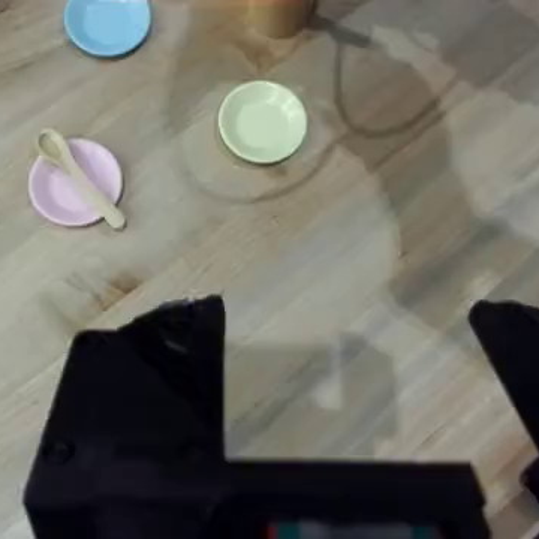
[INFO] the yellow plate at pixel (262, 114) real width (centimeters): 7.8
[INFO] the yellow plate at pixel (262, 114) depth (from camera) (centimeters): 49.7
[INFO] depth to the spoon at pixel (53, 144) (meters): 0.471
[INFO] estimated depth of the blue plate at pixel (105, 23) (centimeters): 50.8
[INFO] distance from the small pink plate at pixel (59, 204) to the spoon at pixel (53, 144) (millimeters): 52
